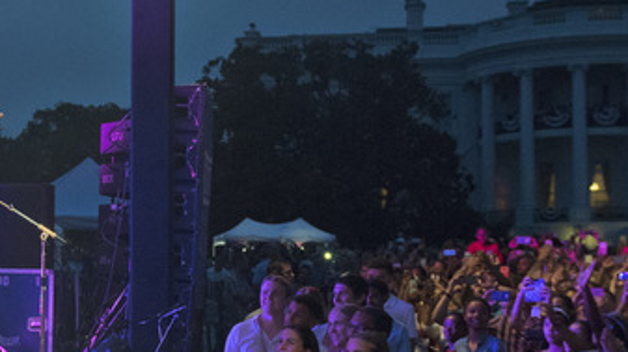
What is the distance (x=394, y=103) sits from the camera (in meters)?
44.8

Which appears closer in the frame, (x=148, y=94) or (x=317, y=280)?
(x=148, y=94)

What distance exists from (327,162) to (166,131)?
34.1 meters

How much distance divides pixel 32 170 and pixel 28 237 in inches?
2254

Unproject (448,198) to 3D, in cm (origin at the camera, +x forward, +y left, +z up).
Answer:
(4617, -559, -96)

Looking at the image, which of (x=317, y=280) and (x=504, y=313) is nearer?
(x=504, y=313)

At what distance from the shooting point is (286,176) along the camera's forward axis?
1657 inches

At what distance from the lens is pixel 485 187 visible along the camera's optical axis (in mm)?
66690

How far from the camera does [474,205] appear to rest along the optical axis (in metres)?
66.3

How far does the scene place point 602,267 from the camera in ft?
47.3

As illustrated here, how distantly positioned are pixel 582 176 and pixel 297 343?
59.0m

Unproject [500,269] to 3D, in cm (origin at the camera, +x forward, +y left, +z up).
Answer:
(1592, -268, -135)

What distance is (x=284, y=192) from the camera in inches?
1644

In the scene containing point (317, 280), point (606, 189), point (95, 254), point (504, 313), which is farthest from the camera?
point (606, 189)

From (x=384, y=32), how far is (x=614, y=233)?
1813 cm

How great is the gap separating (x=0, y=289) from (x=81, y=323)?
2.91 metres

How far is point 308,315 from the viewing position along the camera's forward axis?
23.0ft

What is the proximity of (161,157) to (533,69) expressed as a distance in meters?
57.8

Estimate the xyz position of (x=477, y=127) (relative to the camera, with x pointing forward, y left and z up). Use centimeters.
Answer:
(6834, -1005, 294)

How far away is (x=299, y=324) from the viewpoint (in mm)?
6819

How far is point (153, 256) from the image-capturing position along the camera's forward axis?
31.2 feet

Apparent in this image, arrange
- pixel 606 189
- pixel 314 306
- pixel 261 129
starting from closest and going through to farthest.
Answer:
pixel 314 306 → pixel 261 129 → pixel 606 189
